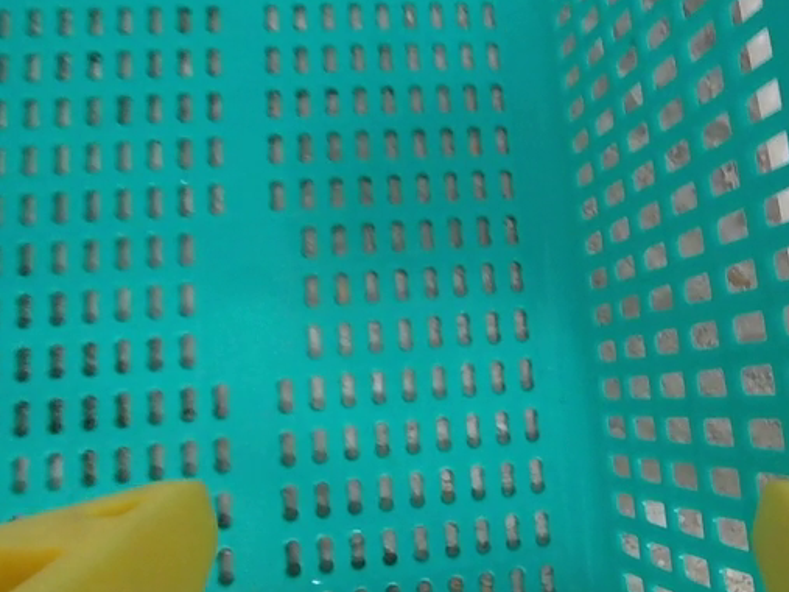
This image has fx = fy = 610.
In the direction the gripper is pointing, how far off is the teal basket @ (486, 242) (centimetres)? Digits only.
11.3
